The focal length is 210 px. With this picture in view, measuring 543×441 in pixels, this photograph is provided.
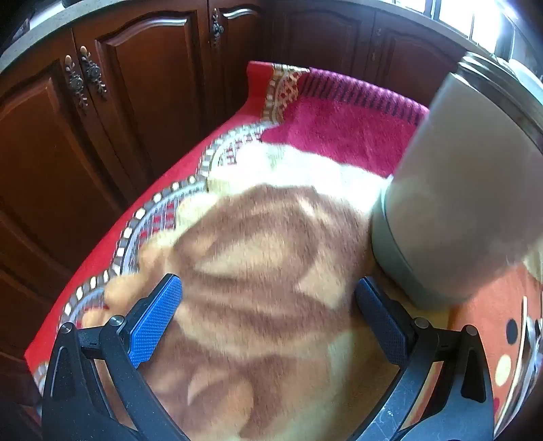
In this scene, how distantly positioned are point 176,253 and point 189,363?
0.214ft

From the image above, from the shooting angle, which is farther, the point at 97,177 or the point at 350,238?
the point at 97,177

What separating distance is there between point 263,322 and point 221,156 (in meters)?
0.14

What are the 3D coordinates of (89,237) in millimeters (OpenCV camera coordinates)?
(-506, 42, 427)

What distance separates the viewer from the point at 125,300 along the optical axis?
9.8 centimetres

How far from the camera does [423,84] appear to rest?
49.1cm

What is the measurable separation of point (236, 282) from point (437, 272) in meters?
0.11

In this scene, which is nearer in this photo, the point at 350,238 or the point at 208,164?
the point at 350,238

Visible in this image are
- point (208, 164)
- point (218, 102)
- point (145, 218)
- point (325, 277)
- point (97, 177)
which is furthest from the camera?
point (218, 102)

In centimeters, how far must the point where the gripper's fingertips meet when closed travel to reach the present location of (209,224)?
5.1

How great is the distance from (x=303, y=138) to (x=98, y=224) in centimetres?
58.5

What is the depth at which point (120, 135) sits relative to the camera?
0.40m

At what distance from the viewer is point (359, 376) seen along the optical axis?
7.7 cm

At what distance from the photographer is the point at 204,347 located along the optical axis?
0.286 feet

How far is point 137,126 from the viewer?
17.05 inches

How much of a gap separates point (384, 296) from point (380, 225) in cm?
4.7

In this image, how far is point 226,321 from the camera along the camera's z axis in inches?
3.78

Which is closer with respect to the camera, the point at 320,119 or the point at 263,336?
the point at 263,336

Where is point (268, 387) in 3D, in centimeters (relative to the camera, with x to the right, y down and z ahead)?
(0.0, 7.8, 7.6)

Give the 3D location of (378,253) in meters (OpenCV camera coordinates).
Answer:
(0.067, 0.019, 0.113)

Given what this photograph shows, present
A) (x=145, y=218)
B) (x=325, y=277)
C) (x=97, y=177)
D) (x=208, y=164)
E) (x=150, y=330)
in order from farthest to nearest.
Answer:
(x=97, y=177), (x=208, y=164), (x=145, y=218), (x=325, y=277), (x=150, y=330)

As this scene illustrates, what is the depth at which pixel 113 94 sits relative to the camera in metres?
0.32

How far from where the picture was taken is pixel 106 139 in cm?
36.5

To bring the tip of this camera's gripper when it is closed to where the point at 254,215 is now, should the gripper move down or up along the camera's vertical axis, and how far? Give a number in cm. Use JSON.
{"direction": "up", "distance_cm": 3.9}

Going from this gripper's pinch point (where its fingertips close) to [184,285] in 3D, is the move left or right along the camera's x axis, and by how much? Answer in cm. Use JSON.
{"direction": "left", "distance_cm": 4.7}

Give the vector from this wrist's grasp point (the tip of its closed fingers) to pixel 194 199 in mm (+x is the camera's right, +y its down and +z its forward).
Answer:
(-53, -51, 13)

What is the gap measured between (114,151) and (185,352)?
0.54 meters
